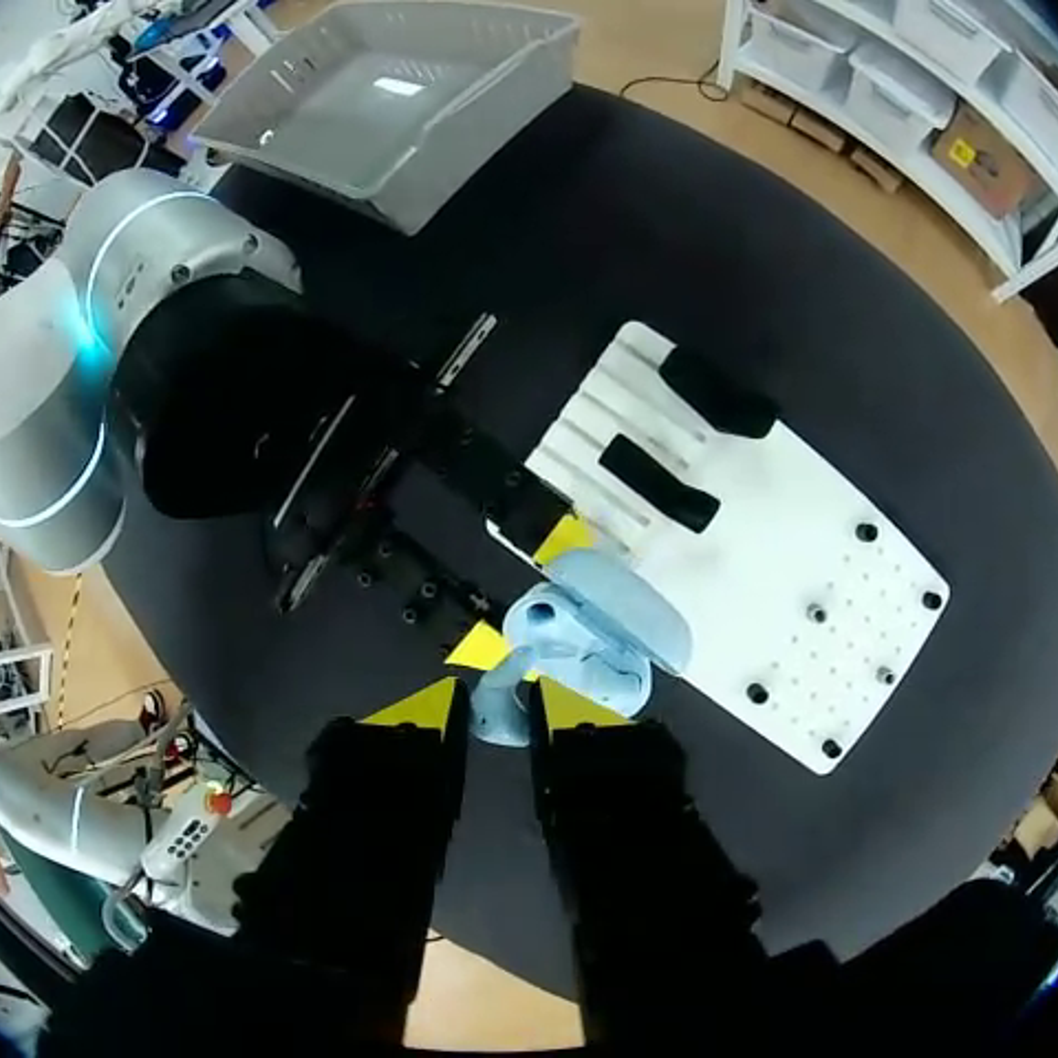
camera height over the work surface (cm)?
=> 27.8 cm
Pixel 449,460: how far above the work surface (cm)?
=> 13.7 cm
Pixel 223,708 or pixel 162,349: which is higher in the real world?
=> pixel 162,349
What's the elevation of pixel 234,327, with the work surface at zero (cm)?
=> 20.4 cm
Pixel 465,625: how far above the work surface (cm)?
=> 13.7 cm
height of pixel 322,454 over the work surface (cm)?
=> 14.5 cm
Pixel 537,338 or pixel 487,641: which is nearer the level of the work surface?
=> pixel 537,338
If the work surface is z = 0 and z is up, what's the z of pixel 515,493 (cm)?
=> 13.7 cm
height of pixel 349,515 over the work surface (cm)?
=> 13.7 cm
